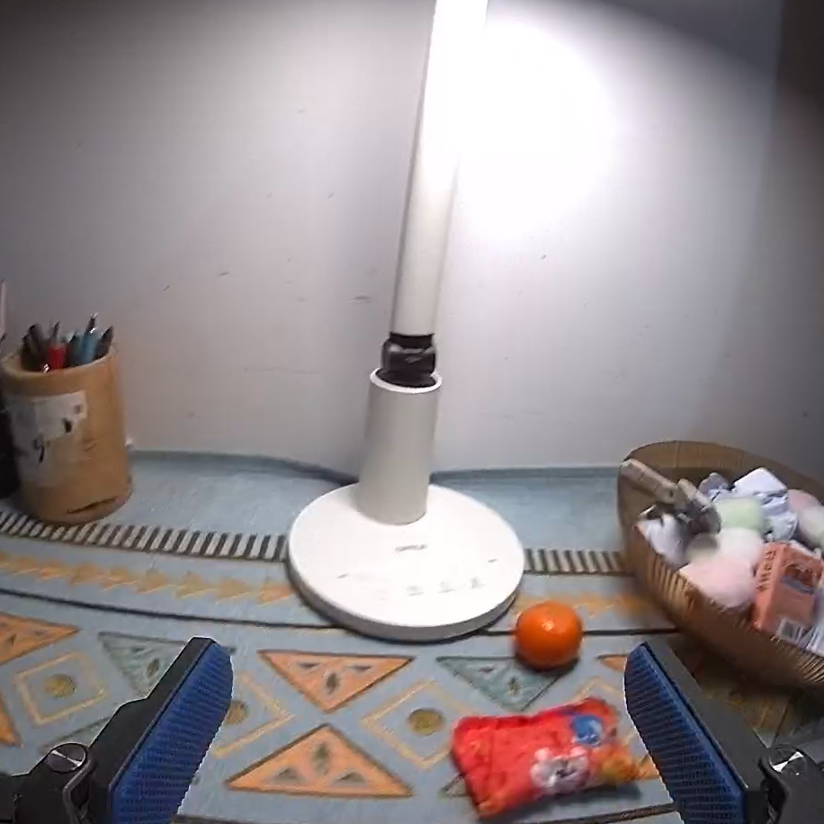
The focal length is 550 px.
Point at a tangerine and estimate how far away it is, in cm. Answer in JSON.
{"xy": [547, 633], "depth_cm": 29.6}
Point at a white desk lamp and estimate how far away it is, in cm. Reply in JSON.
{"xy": [407, 559], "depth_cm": 35.6}
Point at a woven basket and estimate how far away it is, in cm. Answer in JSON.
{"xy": [743, 640], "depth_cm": 25.3}
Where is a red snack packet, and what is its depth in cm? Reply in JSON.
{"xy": [541, 755], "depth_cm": 23.2}
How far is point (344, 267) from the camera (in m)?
0.375
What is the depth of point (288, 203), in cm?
34.7
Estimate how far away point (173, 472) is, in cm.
43.3
